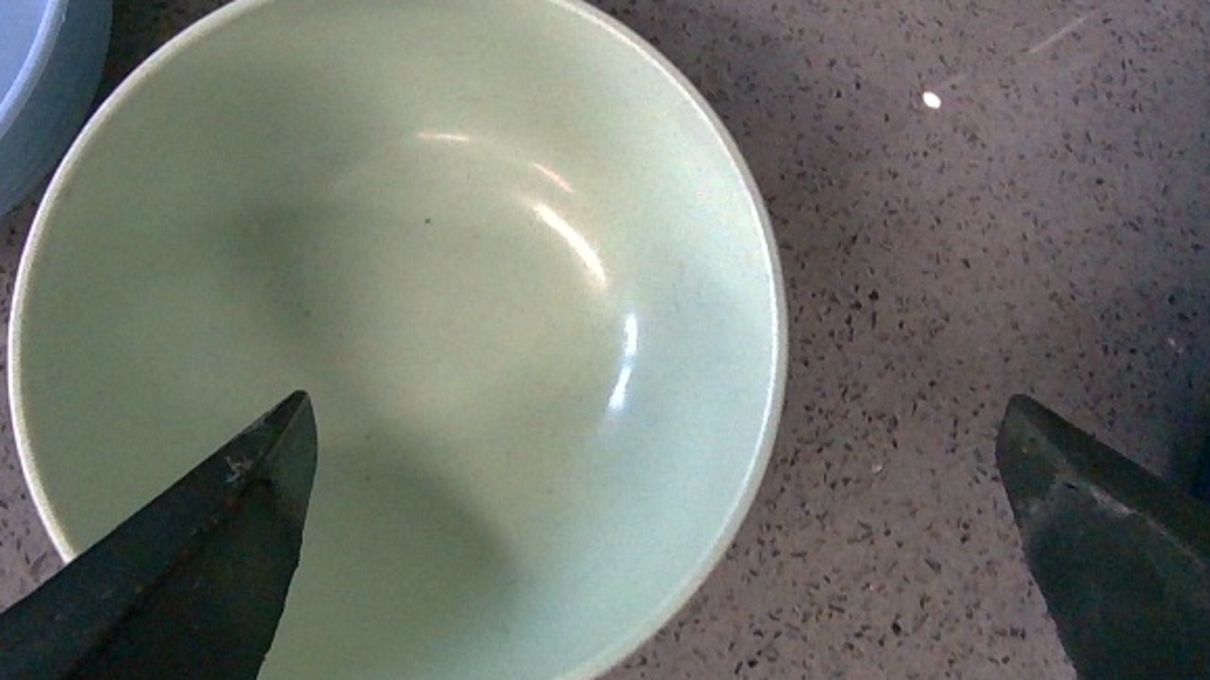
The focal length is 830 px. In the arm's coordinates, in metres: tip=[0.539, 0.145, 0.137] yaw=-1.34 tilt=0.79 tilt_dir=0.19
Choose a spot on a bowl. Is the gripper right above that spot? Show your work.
Bowl: pixel (412, 192)
Going straight down, the gripper lands at: (585, 432)
Gap right in the picture ≈ -0.043 m
Gap up in the picture ≈ 0.055 m
Picture right, in the arm's axes = (cos(yaw), sin(yaw)) = (cos(-1.34), sin(-1.34)) = (0.229, -0.973)
Picture up, in the arm's axes = (-sin(yaw), cos(yaw)) = (0.973, 0.229)
Move = gap right · picture right + gap up · picture up = -0.043 · (0.229, -0.973) + 0.055 · (0.973, 0.229) = (0.044, 0.054) m
New position = tip + move = (0.539, 0.145) + (0.044, 0.054) = (0.583, 0.199) m
Length of the move = √(0.044² + 0.054²) = 0.070 m
Lined up (within 0.02 m)? 0.070 ≥ 0.02, so no
